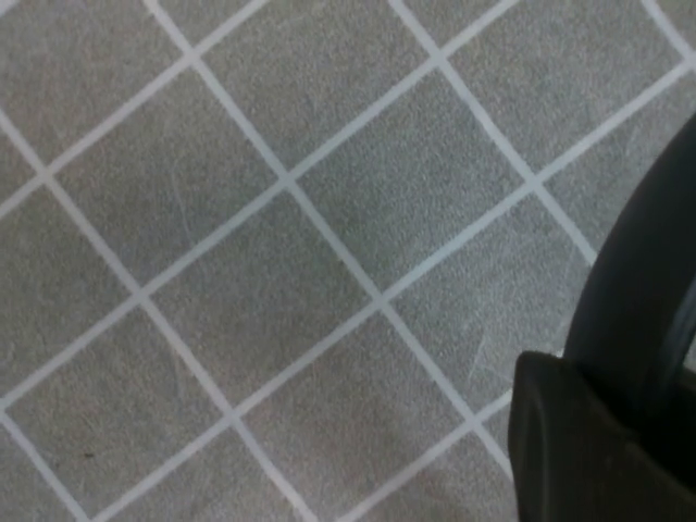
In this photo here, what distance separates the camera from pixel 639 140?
19.4cm

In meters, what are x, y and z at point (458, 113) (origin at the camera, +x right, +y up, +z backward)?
(0.035, 0.046, -0.196)

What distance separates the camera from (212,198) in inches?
7.80

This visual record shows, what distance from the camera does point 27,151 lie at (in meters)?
0.201

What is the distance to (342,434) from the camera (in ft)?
0.650

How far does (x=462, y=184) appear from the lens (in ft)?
0.646

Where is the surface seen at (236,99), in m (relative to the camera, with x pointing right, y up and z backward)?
(-0.031, 0.051, -0.197)

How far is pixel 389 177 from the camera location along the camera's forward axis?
0.647 feet

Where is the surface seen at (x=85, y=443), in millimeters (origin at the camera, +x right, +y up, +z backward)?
(-77, -52, -199)

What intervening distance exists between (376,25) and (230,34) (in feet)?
0.143

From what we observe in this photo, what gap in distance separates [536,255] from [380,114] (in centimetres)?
6.2

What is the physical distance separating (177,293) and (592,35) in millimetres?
143

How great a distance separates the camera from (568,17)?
19.3 cm

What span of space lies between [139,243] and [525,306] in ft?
0.384

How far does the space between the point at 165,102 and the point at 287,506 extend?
0.126m

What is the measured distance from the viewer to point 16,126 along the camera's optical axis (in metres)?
0.201

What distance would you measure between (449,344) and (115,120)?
121 mm

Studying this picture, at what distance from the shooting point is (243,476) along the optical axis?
19.8 centimetres
